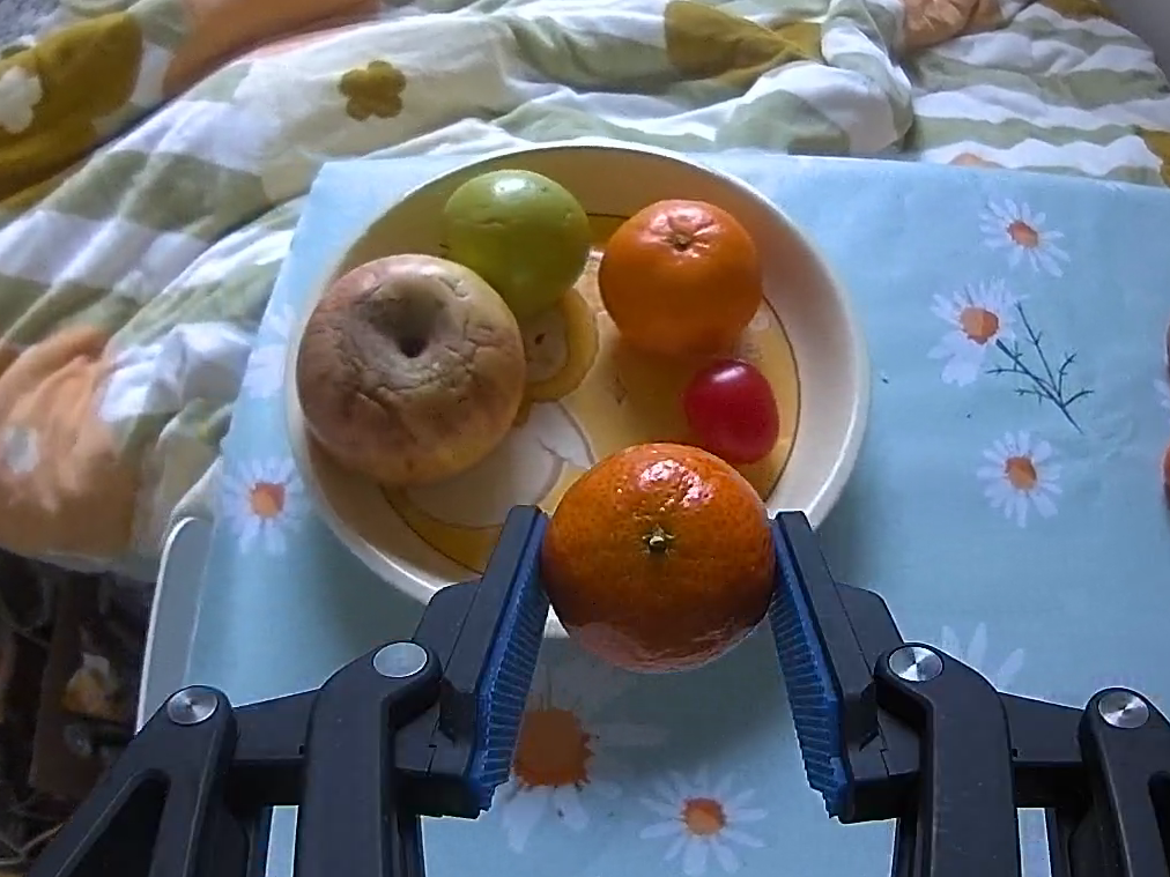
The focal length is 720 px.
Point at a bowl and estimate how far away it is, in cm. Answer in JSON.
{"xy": [423, 539], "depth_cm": 21.6}
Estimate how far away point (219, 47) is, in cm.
61.5
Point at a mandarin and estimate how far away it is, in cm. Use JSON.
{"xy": [661, 539], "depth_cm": 9.6}
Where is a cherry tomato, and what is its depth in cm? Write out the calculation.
Position in the image: (732, 414)
Opposite edges: (714, 361), (748, 462)
Apparent size = √((748 − 714)² + (462 − 361)²) = 107 px
Physical size ≈ 3.5 cm
Depth = focal length × physical size / apparent size = 720 × 3.5 / 107 = 23.6 cm
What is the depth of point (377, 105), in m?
0.615
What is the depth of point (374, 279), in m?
0.199
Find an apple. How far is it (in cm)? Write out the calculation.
Position in the image: (513, 225)
Opposite edges: (461, 183), (575, 281)
Apparent size = √((575 − 461)² + (281 − 183)²) = 150 px
Physical size ≈ 5.4 cm
Depth = focal length × physical size / apparent size = 720 × 5.4 / 150 = 25.9 cm
